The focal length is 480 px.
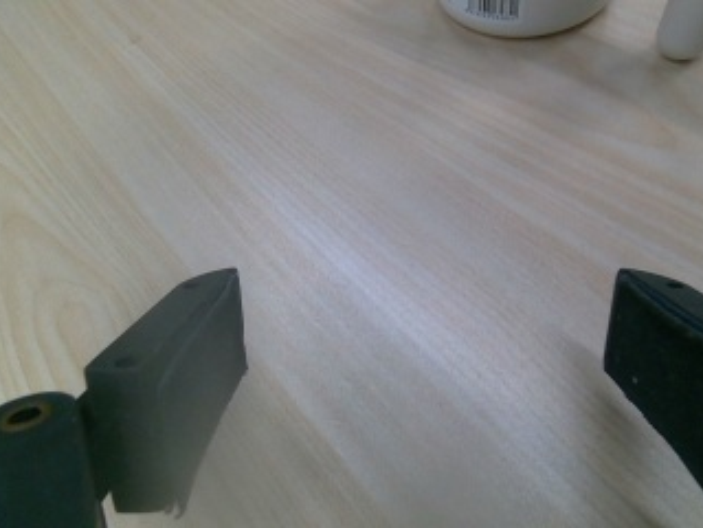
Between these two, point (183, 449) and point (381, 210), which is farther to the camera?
point (381, 210)

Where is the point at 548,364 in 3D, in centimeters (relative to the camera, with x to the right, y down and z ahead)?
(4.8, 2.4, 11.3)

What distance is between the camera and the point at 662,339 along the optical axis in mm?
73

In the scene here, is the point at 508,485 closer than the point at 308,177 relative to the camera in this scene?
Yes

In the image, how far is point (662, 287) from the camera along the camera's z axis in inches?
3.07

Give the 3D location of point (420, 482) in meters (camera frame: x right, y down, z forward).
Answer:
(0.016, 0.049, 0.105)

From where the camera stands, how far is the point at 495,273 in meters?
0.128

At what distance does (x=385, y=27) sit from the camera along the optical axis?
0.193 m

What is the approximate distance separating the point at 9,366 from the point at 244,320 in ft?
0.226

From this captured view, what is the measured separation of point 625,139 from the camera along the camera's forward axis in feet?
0.466

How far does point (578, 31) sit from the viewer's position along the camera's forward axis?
172 mm

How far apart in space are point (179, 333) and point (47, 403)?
18mm

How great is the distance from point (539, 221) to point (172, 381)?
0.106 m

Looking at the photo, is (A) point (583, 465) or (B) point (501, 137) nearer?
(A) point (583, 465)

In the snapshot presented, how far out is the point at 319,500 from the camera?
108mm

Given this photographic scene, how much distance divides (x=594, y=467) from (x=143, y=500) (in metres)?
0.088

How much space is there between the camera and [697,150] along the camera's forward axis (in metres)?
0.135

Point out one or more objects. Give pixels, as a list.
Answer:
- mug (528,12)
